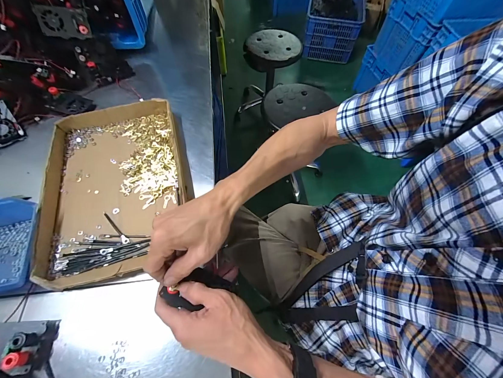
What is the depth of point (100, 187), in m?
0.369
